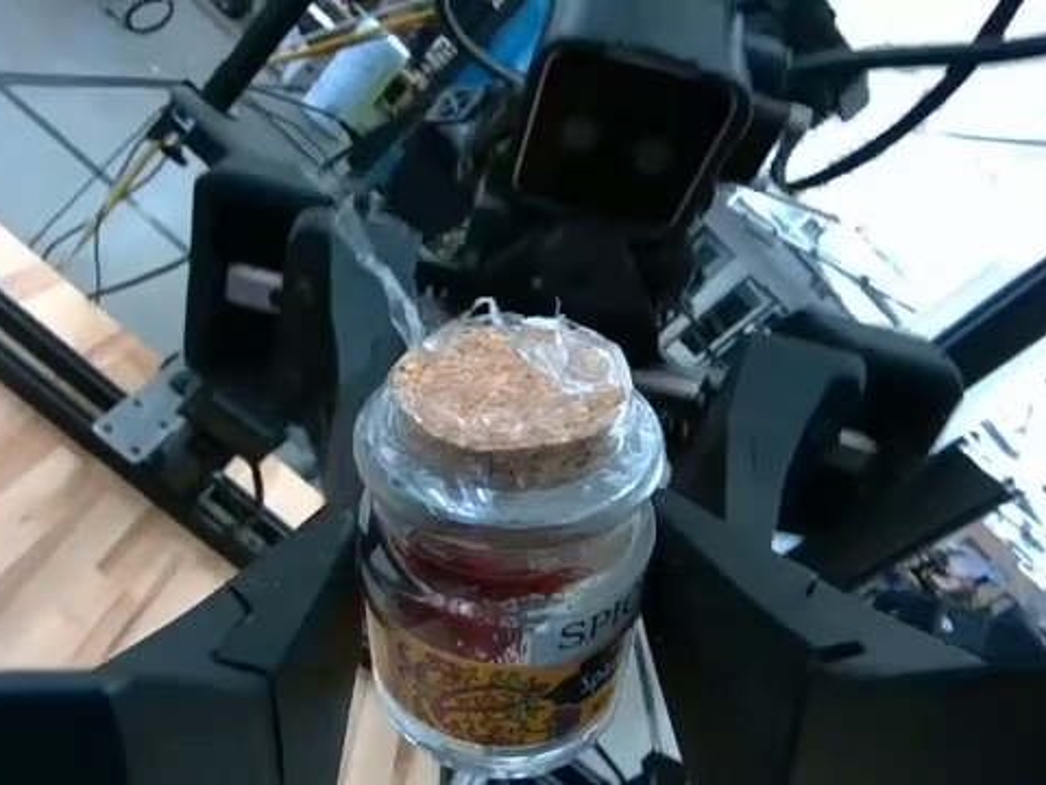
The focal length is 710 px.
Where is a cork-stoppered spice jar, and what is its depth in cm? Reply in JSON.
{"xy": [506, 428], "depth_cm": 7.8}
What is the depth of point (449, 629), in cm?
8.4
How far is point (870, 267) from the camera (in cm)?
376.8
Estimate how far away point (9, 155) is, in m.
2.550
